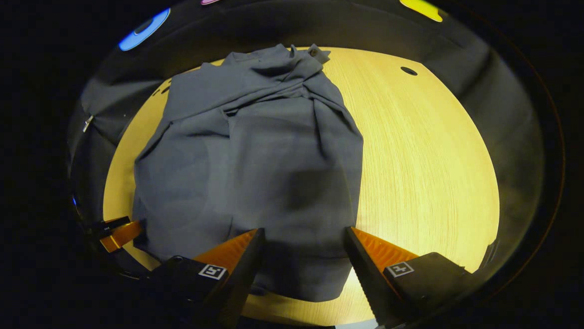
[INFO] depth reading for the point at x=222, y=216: 169 millimetres
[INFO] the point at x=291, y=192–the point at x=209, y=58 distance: 639 millimetres
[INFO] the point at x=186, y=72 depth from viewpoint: 471 millimetres
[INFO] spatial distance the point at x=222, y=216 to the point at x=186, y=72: 718 millimetres
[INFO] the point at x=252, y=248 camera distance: 107 millimetres
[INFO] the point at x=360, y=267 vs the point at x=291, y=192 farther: The point at x=291, y=192
